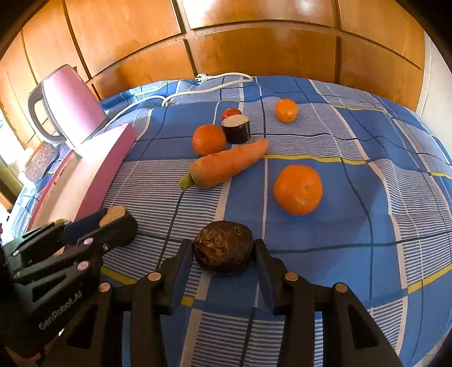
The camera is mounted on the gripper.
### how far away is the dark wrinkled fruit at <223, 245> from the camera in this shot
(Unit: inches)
4.2 inches.

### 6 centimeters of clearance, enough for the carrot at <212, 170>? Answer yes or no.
Yes.

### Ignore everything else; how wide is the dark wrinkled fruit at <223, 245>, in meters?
0.038 meters.

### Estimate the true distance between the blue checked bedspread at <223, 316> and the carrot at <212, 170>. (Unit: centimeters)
11.7 centimeters.

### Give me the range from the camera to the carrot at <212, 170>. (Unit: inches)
5.9 inches.

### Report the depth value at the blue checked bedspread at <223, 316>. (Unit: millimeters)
94 millimeters.

